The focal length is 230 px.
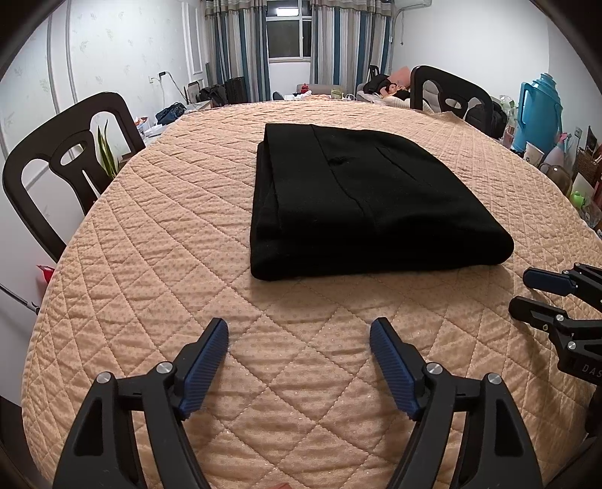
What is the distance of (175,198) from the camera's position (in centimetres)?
21.0

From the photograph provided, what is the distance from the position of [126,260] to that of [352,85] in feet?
14.691

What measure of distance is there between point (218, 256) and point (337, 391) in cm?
11.6

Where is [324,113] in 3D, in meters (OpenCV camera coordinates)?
(0.056, -0.307, 0.416)

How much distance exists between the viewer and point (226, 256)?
0.157 metres

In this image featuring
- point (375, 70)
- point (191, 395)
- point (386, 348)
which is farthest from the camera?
point (375, 70)

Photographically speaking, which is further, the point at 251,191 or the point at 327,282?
the point at 251,191

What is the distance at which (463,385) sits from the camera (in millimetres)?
61

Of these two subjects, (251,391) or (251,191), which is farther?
(251,191)

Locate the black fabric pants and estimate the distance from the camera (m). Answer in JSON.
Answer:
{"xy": [361, 203], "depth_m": 0.139}

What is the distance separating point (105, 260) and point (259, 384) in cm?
17.4

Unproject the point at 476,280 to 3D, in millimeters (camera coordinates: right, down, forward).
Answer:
(137, 17, 138)

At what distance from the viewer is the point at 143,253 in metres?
0.160

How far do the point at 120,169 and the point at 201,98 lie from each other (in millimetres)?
2175

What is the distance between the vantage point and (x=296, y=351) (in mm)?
113

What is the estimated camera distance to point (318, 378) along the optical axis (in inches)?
4.07

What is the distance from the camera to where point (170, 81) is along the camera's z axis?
1.773 m

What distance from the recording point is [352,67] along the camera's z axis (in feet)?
9.669
